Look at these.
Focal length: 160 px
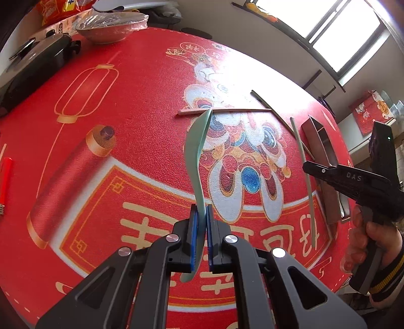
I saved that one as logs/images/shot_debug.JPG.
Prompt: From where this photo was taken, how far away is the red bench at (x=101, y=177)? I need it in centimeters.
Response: 14.5

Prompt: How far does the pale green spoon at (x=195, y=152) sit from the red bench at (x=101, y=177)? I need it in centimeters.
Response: 11.2

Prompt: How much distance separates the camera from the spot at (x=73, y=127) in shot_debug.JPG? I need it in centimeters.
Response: 15.1

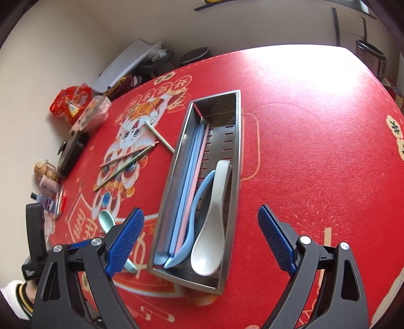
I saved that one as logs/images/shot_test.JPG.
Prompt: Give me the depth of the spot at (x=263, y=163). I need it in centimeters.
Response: 20.2

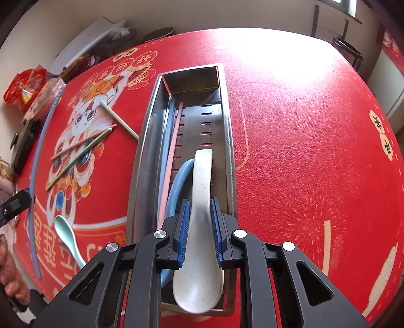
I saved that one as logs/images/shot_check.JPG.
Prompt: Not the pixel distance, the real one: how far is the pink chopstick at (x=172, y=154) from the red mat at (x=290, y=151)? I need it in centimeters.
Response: 14.1

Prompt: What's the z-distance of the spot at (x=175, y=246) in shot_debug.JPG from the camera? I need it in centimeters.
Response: 7.0

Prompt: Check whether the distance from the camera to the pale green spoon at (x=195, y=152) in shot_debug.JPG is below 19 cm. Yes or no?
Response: yes

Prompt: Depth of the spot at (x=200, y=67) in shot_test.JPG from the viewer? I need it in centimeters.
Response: 43.2

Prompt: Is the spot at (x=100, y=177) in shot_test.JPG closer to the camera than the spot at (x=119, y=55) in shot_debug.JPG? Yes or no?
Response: no

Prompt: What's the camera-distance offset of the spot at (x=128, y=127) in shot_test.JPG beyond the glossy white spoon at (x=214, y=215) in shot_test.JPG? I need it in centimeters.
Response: 25.3

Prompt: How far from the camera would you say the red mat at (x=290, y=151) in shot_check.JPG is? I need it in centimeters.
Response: 16.2

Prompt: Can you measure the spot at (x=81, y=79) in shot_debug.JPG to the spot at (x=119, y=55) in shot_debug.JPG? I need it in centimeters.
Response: 10.8

